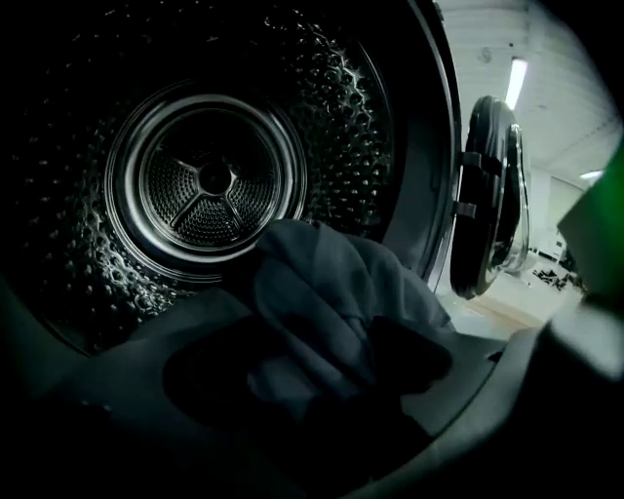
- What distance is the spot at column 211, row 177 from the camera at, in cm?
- 33.9 centimeters
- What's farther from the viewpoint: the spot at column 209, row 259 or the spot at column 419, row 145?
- The spot at column 209, row 259
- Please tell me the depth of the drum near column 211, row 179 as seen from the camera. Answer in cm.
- 34.1 centimeters
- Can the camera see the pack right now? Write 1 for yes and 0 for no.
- 0
